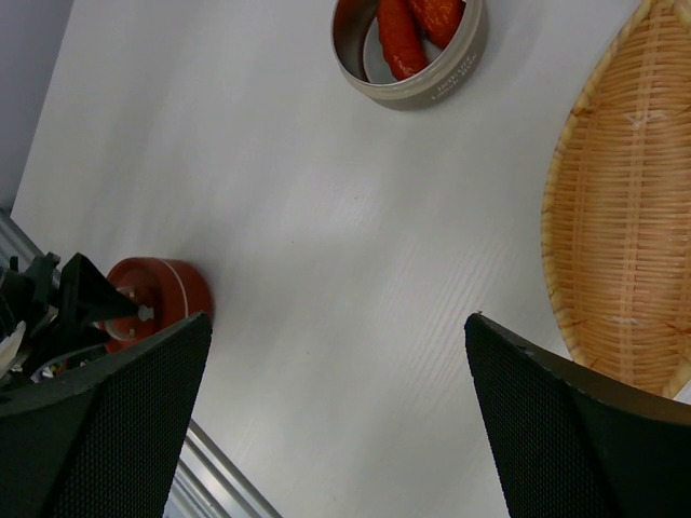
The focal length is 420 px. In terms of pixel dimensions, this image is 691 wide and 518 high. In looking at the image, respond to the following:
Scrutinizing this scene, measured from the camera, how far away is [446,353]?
1.099 ft

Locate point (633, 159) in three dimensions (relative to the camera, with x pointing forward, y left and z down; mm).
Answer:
(271, -187, -67)

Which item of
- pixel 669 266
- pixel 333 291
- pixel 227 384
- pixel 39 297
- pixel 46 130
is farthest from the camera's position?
pixel 46 130

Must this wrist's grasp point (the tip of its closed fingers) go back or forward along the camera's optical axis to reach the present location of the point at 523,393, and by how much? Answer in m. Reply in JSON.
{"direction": "back", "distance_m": 0.047}

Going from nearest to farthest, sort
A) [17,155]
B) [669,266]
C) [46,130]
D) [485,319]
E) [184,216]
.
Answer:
[485,319] < [669,266] < [184,216] < [46,130] < [17,155]

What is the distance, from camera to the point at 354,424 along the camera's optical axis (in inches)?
14.70

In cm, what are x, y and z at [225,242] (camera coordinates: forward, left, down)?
(45.4, 12.9, -2.2)

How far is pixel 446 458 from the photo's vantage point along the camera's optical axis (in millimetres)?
333

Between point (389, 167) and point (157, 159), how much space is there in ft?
1.014

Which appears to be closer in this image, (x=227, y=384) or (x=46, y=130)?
(x=227, y=384)

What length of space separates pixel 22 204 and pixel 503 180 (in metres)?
0.736

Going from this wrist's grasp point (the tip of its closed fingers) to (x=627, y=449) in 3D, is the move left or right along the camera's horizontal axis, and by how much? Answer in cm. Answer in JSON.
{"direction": "right", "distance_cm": 4.7}

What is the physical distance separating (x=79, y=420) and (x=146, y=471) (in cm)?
3.4

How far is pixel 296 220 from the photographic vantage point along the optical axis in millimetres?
409

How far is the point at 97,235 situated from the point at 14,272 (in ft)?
0.873

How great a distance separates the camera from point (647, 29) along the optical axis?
0.243 m

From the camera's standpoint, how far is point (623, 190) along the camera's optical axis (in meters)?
0.273

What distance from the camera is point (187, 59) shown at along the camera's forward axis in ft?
1.609

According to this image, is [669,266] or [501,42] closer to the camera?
[669,266]

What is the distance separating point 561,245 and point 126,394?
268mm

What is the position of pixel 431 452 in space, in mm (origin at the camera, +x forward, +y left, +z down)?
(339, -69, 153)

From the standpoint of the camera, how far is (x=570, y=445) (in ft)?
0.266

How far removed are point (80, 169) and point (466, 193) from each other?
54.6cm

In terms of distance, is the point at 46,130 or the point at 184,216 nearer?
the point at 184,216

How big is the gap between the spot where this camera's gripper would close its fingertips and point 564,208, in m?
0.203

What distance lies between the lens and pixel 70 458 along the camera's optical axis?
0.241 ft

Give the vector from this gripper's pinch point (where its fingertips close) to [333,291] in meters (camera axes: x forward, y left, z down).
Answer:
(0.238, 0.007, 0.007)
